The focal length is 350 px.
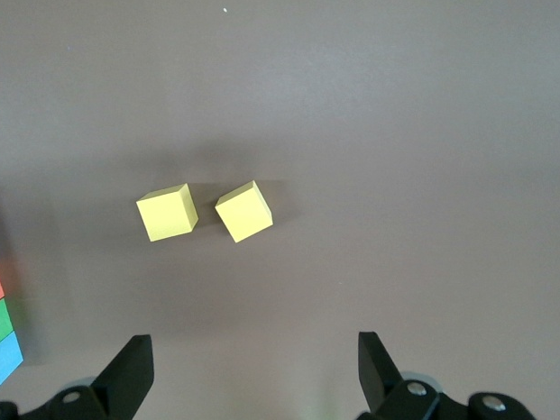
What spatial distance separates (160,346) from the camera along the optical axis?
1.985 ft

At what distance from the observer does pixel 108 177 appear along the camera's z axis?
524 millimetres

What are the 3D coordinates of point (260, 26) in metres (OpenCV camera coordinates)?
(-0.028, -0.254, 0.482)

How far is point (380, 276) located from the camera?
1.949 ft

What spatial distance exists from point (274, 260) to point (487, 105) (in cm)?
40.8

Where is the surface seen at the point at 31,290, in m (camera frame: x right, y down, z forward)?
(-0.408, 0.132, 0.564)

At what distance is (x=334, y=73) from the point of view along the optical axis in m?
0.504

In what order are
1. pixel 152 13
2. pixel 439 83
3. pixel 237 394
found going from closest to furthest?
pixel 152 13
pixel 439 83
pixel 237 394

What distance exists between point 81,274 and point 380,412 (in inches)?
23.12

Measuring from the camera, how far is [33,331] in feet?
1.914

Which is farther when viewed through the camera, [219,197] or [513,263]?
[513,263]

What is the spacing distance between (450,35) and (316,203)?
1.015ft

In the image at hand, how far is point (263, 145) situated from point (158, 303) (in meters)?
0.317

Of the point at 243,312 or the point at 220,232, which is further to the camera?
the point at 243,312

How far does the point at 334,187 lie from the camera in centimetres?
54.8

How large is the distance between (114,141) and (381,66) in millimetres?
405

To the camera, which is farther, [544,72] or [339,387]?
[339,387]

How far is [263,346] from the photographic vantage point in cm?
61.7

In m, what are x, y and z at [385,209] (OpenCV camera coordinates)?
(0.170, -0.001, 0.563)

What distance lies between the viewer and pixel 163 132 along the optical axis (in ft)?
1.678

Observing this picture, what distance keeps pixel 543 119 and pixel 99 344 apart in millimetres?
815

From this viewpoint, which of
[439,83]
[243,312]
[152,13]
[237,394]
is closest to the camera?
[152,13]

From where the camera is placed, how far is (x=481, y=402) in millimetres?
96
